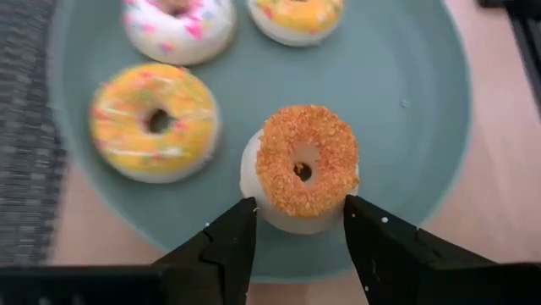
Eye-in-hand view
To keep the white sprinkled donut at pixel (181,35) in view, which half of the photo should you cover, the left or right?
right
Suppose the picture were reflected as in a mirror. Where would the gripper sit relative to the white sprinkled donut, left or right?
left
